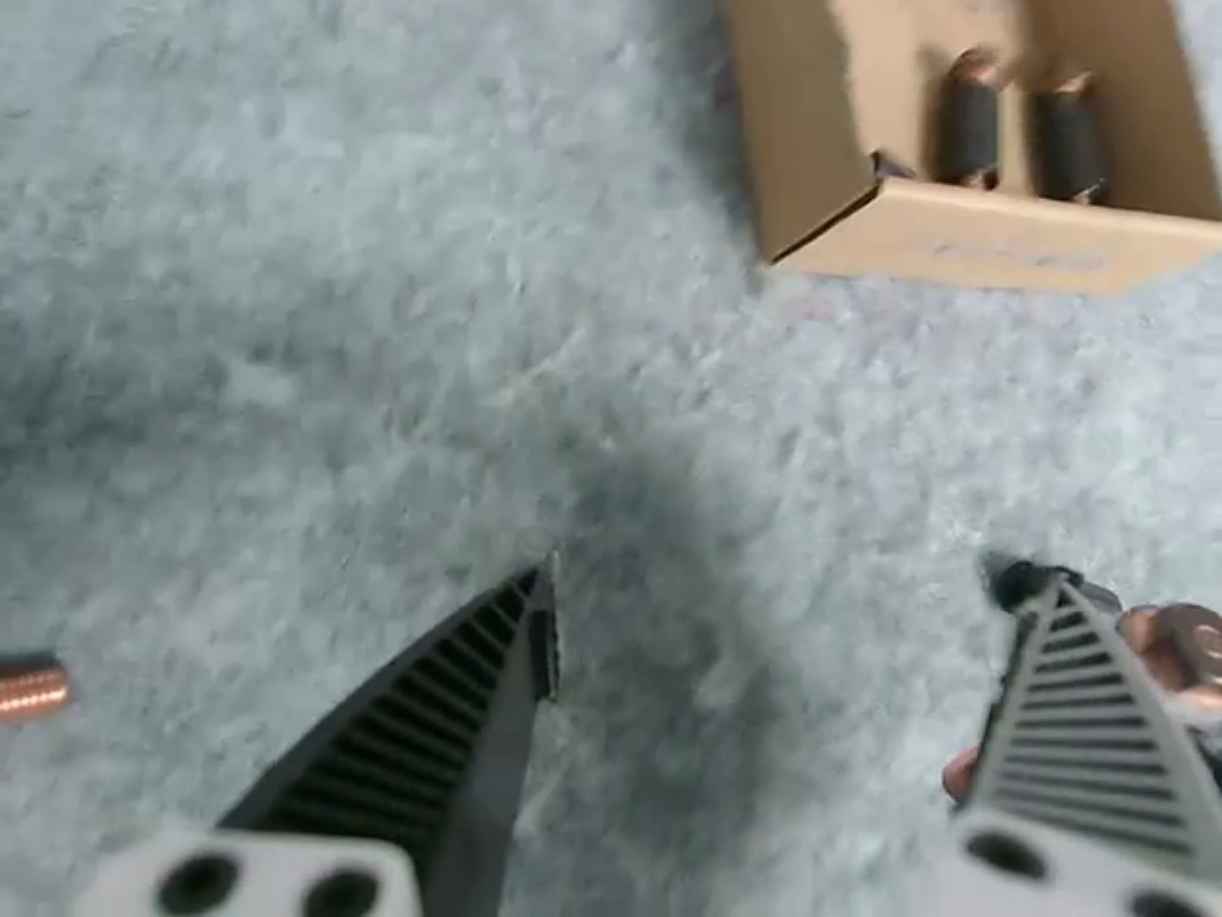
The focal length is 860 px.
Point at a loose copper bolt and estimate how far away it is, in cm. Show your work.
Position in the image: (29, 684)
Edge pixels: (36, 652), (36, 717)
Span in the image = 717 - 652 = 65 px
Physical span ~ 1.3 cm
Distance = focal length * physical span / span in the image = 860 * 1.3 / 65 = 17.2 cm
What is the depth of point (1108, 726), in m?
0.09
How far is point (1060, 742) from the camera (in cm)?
9.0
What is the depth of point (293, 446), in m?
0.19
